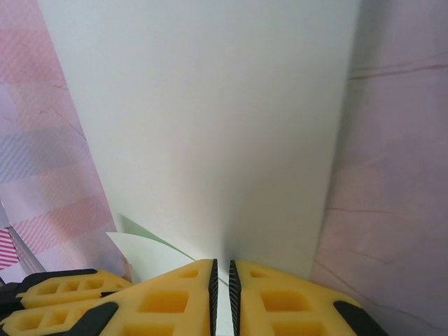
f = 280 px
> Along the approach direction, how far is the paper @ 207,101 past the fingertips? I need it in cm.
About 1.1 centimetres.
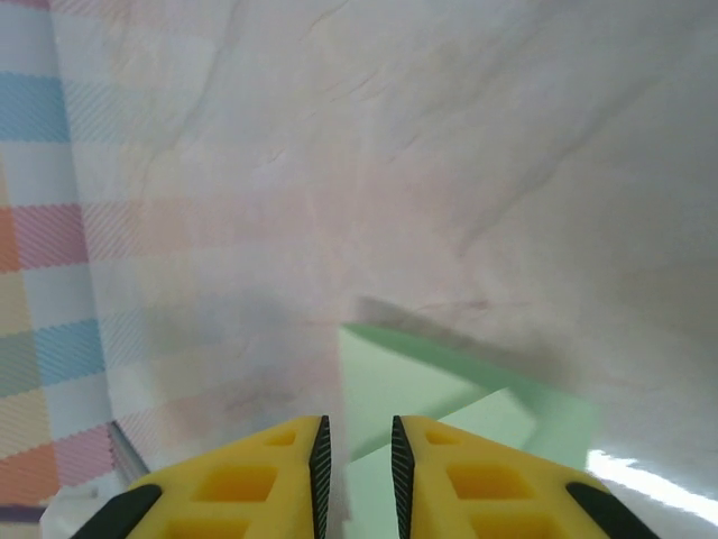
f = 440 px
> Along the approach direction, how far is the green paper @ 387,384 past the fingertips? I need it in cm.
About 6.1 centimetres.
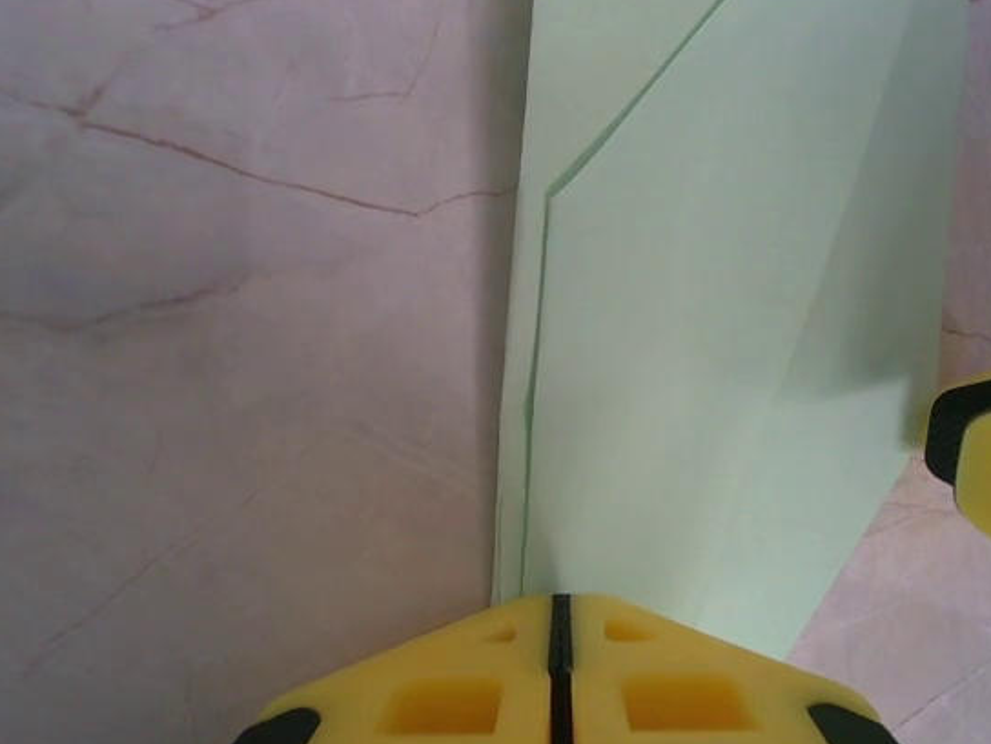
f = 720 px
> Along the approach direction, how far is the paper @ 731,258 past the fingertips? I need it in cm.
About 2.9 centimetres.
